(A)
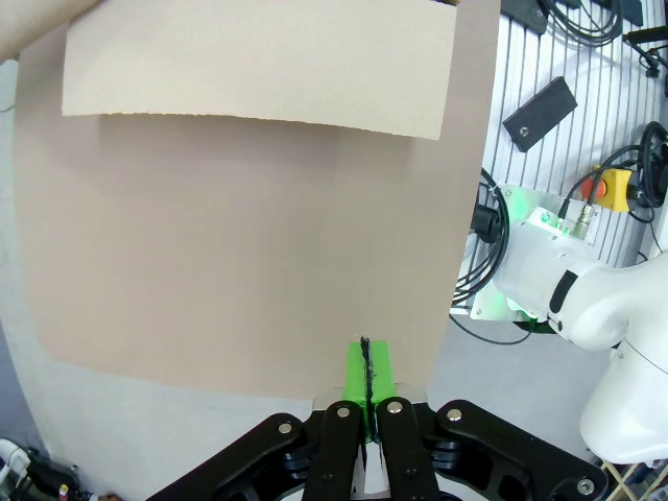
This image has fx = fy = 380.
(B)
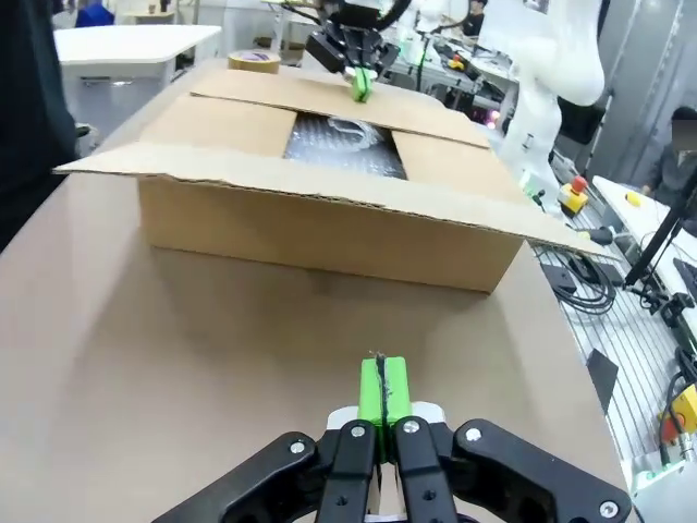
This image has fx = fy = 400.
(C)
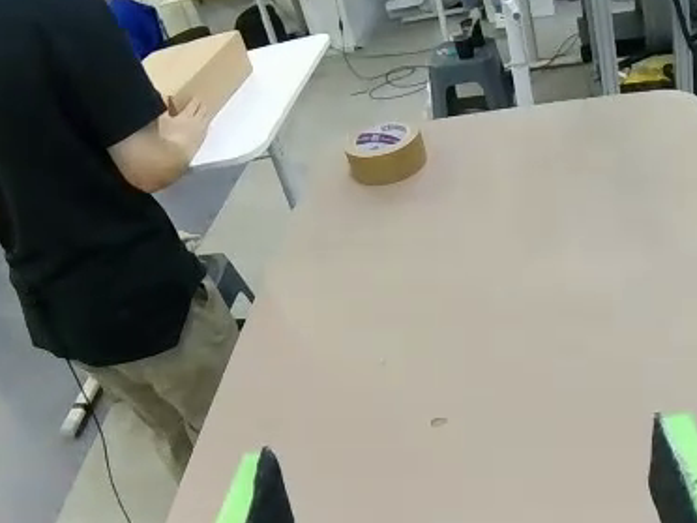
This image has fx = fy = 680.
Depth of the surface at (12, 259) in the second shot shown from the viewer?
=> 28.2 centimetres
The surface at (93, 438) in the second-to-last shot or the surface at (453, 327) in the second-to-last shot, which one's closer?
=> The surface at (93, 438) in the second-to-last shot
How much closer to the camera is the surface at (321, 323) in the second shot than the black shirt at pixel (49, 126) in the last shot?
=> 45.2 centimetres
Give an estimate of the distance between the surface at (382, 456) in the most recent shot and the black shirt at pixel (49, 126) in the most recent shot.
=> 55.4 centimetres
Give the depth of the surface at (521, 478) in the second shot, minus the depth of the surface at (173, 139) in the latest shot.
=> -76.8 centimetres
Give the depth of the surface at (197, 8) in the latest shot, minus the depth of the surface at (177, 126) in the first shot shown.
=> 352.0 centimetres
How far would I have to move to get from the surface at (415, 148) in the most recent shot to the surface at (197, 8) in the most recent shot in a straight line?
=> 343.6 centimetres
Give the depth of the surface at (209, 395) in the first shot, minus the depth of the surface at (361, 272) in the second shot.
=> 109.7 centimetres
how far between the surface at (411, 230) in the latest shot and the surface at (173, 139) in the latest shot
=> 32.6 centimetres
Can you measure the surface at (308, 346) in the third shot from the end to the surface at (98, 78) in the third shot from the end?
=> 37.8 centimetres
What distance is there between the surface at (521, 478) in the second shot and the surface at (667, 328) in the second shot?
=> 88.3 centimetres
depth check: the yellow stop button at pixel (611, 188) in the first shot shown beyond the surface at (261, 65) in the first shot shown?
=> Yes
